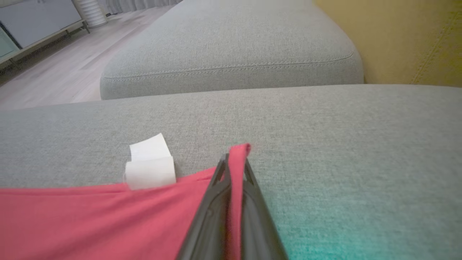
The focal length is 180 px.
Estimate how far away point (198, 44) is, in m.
0.346
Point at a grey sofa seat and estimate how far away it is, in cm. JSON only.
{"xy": [239, 43], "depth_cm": 32.9}
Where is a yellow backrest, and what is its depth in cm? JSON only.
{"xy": [403, 31], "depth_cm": 26.7}
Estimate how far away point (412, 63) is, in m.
0.269
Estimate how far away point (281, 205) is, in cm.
9.2
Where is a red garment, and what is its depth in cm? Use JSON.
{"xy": [106, 221], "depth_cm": 9.0}
